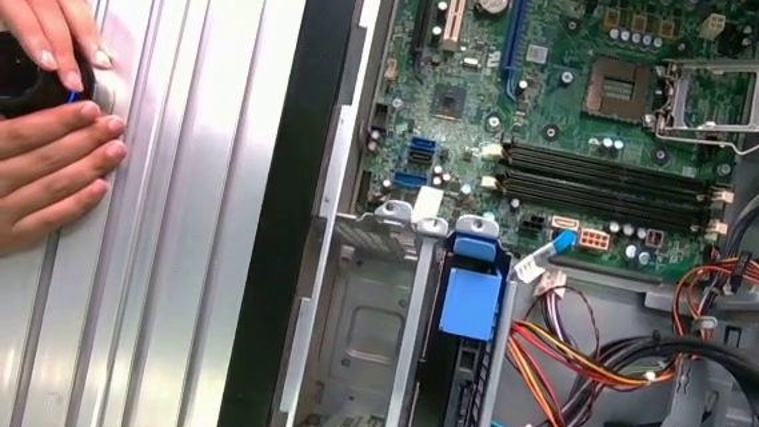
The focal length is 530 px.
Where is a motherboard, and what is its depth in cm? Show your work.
Position in the image: (535, 102)
Endpoints: (384, 62), (754, 131)
Apparent size = sqrt((754 - 384)**2 + (131 - 62)**2) = 376 px
True size ~ 24.3 cm
Depth = focal length * true size / apparent size = 530 * 24.3 / 376 = 34.3 cm
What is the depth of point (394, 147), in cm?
35.7
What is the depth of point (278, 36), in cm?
37.8
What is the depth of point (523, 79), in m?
0.357
